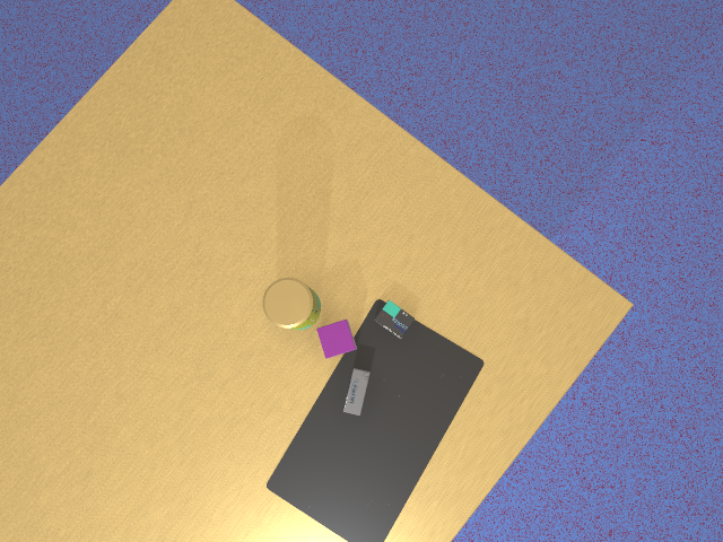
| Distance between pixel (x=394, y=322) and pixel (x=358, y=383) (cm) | 11.2 |
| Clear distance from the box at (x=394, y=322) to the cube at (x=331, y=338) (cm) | 4.1 |
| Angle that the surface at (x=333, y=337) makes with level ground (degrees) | 0 |
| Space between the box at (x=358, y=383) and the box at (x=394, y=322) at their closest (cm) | 7.1 |
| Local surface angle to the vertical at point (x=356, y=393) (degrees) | 90 |
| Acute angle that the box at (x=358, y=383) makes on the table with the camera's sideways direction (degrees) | 77 |
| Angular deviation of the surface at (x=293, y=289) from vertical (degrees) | 90 |
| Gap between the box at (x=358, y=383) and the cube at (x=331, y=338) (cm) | 2.8 |
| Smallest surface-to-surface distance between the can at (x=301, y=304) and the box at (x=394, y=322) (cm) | 8.9 |
